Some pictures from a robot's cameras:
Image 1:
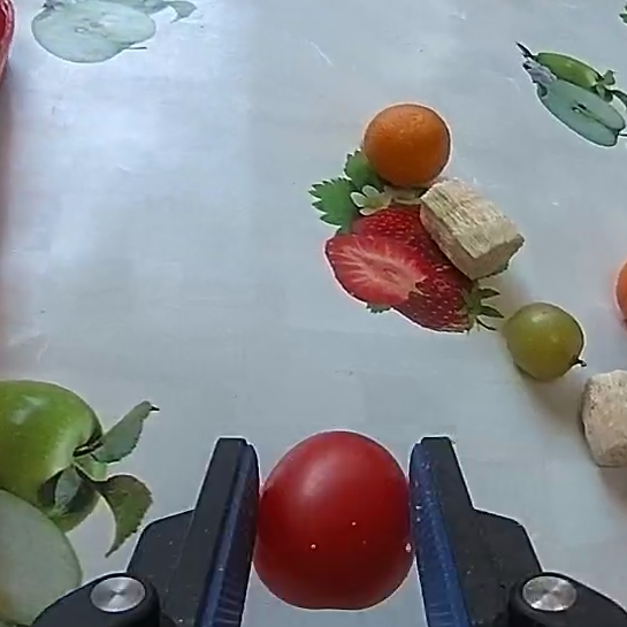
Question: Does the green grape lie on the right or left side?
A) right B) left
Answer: A

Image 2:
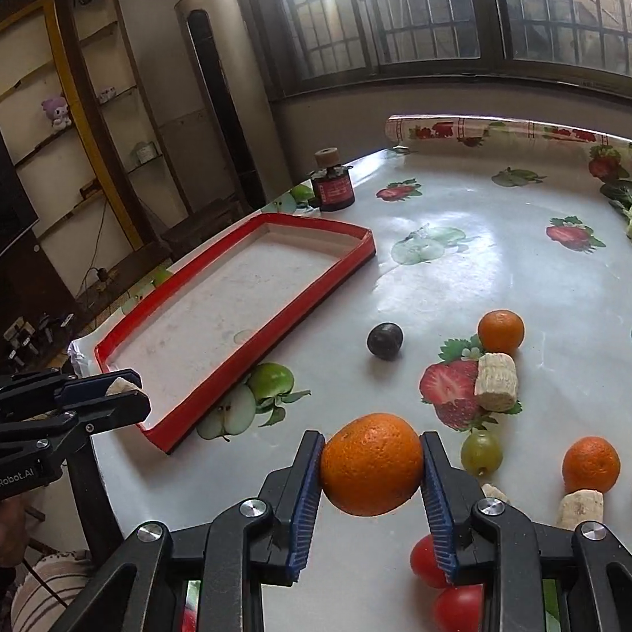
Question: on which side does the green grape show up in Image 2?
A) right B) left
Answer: A

